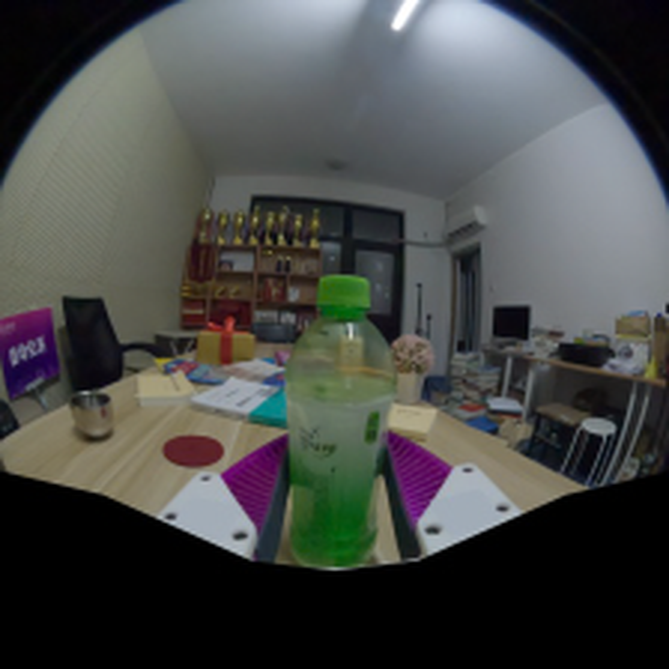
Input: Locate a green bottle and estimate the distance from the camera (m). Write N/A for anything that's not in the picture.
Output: (338, 419), 0.10 metres
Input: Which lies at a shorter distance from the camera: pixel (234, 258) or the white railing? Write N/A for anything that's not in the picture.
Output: N/A
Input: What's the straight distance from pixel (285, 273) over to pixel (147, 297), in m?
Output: roughly 1.69 metres
